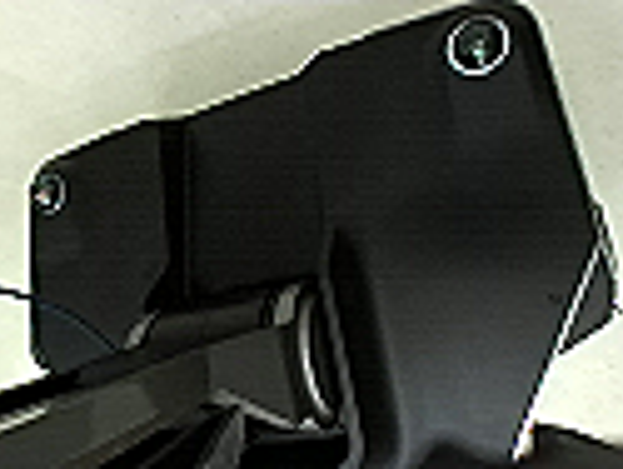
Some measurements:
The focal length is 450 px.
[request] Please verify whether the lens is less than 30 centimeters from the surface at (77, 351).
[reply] no
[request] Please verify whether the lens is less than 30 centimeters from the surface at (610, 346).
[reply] no
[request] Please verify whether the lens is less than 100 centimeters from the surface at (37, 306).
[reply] yes
